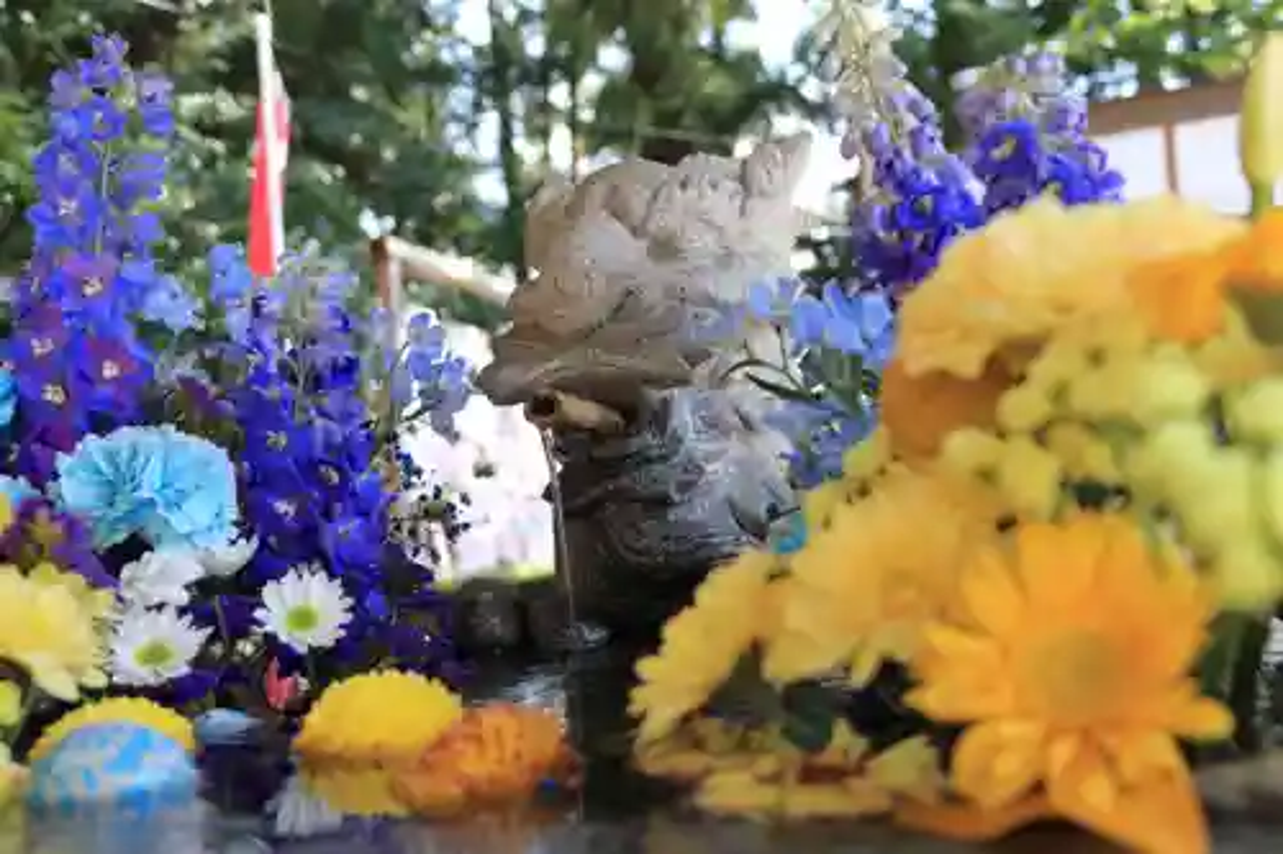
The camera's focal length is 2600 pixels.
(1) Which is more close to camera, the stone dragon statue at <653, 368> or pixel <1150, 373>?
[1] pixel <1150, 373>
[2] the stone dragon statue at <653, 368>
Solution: [1] pixel <1150, 373>
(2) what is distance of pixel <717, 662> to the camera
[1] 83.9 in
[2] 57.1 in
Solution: [2] 57.1 in
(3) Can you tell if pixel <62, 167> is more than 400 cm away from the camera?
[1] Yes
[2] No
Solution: [2] No
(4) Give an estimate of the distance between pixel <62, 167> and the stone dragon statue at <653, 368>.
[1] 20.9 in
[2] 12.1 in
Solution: [1] 20.9 in
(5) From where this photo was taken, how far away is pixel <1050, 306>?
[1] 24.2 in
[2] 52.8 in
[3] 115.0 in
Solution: [2] 52.8 in
